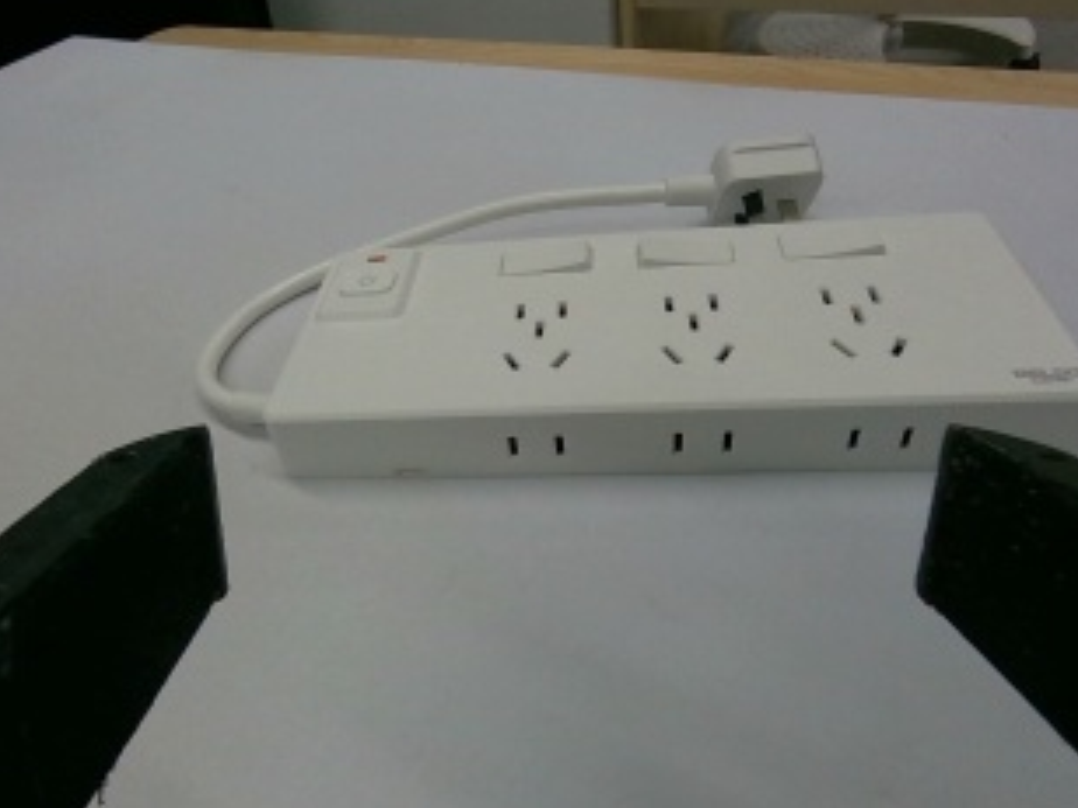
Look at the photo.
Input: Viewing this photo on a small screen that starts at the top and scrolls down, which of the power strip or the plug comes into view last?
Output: the power strip
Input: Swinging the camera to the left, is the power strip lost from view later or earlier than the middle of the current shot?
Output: earlier
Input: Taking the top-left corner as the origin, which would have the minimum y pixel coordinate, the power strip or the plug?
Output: the plug
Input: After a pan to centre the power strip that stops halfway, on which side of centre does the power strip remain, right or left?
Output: right
